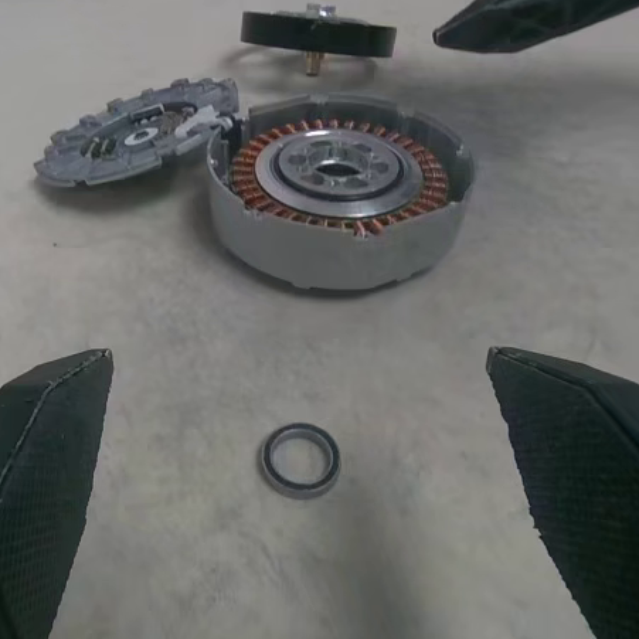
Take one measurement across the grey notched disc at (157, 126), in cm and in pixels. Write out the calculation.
Physical size ~ 8.5 cm
Edge pixels: (36, 167), (236, 100)
Apparent size = sqrt((236 - 36)**2 + (167 - 100)**2) = 211 px
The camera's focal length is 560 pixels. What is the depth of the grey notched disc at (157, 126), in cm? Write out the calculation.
Depth = focal length * physical size / apparent size = 560 * 8.5 / 211 = 22.6 cm
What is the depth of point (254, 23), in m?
0.281
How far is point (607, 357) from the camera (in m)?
0.162
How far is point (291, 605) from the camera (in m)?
0.118
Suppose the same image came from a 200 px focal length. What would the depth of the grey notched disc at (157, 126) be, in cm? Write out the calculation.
Depth = focal length * physical size / apparent size = 200 * 8.5 / 211 = 8.1 cm
